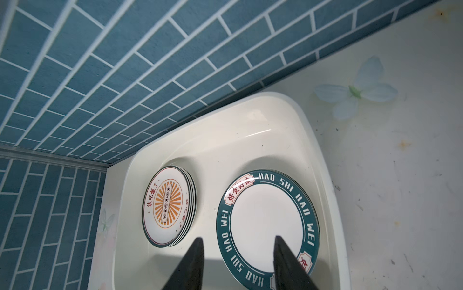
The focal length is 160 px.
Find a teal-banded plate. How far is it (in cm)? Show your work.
Position in the image: (266, 207)
Endpoints: (220, 250), (313, 207)
Apparent span = √((313 - 220)² + (250 - 207)²) = 102 px
Actual span ≈ 18.4 cm
Depth = focal length × actual span / apparent span = 160 × 18.4 / 102 = 28.9 cm
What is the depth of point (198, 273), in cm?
8.0
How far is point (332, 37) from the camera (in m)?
0.31
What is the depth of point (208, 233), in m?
0.36
